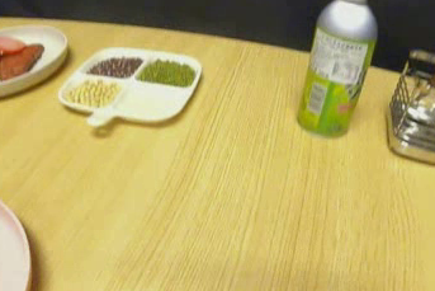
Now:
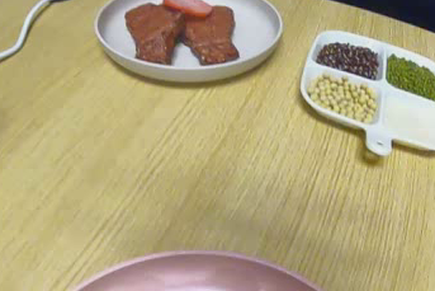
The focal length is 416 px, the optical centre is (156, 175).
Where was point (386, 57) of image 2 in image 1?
[149, 62]
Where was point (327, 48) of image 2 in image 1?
[102, 62]
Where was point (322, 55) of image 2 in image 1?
[94, 67]
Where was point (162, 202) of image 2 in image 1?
out of view
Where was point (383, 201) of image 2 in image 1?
[99, 160]
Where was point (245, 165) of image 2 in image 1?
[5, 147]
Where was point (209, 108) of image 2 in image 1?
out of view
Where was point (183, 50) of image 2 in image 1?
out of view
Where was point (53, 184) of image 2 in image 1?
out of view
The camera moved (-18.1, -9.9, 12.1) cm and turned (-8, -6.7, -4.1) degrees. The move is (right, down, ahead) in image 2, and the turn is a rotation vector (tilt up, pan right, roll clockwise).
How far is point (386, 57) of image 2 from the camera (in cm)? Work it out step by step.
Match in image 1: (149, 62)
Lens distortion: too large to triangulate
Depth by eye ≈ 37.8 cm
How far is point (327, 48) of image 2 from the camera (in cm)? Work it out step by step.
Match in image 1: (102, 62)
Lens distortion: too large to triangulate
Depth by eye ≈ 39.8 cm
